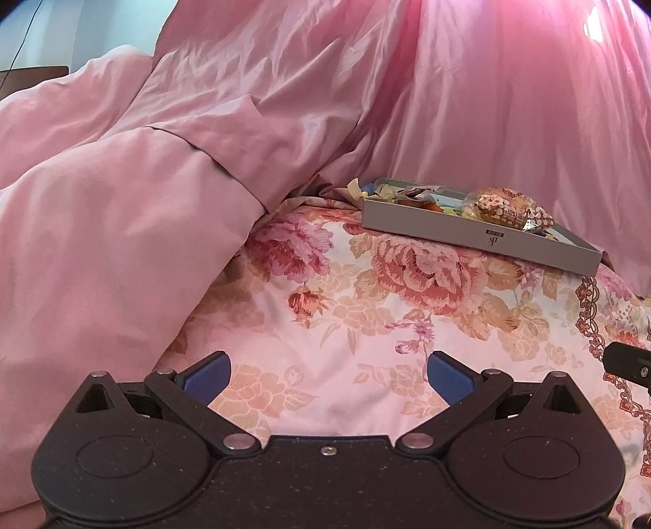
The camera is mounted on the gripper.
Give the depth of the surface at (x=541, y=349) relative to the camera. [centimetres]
28.3

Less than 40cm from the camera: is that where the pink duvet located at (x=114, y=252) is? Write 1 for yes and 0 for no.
1

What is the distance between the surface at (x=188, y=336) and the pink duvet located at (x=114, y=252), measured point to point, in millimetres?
115

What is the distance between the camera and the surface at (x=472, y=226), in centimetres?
32.8

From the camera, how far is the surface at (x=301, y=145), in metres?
0.401

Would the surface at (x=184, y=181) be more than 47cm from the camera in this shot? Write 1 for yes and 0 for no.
0

